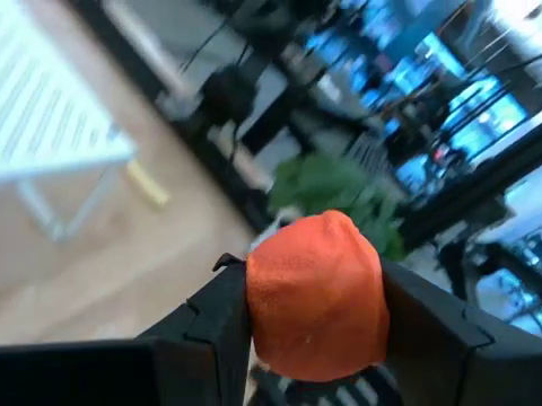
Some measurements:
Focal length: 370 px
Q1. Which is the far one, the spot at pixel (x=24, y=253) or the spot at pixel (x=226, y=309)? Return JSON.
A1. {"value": "spot at pixel (x=24, y=253)"}

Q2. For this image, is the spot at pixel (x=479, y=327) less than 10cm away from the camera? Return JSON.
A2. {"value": true}

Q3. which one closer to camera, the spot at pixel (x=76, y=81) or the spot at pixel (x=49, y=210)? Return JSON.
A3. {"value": "spot at pixel (x=76, y=81)"}

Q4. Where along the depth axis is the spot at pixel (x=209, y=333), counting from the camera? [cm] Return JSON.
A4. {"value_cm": 6.4}

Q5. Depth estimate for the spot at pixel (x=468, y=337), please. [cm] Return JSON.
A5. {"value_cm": 6.1}

